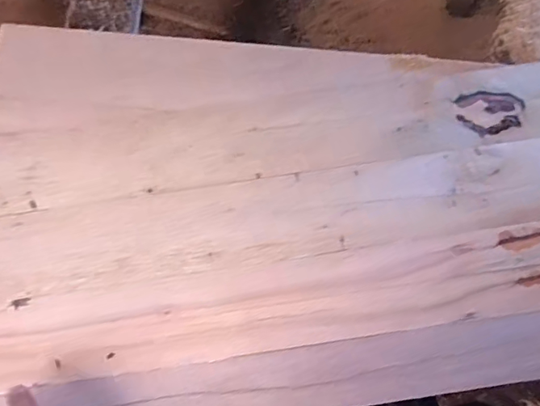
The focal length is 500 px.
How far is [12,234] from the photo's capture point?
0.70 m

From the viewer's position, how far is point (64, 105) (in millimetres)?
749

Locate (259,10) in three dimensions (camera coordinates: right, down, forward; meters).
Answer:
(-0.026, -0.615, 1.596)

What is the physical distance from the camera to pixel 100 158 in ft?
2.31

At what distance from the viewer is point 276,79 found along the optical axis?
675 mm

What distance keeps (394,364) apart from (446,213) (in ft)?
0.65

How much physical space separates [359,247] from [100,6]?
0.57 metres

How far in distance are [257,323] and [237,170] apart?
0.656 feet

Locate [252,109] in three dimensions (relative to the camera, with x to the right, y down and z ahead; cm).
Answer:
(-2.1, -12.6, 67.8)

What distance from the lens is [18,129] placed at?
0.74 meters

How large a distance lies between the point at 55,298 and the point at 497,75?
0.65m

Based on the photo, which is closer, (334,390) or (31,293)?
(334,390)

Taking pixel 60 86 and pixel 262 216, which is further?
pixel 60 86

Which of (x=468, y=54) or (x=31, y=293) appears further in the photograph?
(x=468, y=54)

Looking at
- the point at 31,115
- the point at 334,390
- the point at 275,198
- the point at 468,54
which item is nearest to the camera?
the point at 334,390

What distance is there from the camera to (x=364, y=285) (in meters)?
0.61

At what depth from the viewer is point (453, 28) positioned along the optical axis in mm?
1437

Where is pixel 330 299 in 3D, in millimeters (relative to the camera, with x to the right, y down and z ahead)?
(78, 120, 614)

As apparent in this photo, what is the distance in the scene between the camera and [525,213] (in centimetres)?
60.7

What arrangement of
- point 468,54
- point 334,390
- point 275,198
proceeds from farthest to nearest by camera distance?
point 468,54
point 275,198
point 334,390

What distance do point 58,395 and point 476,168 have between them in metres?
0.59

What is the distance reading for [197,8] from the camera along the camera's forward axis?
161.8 cm

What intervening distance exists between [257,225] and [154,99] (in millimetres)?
237
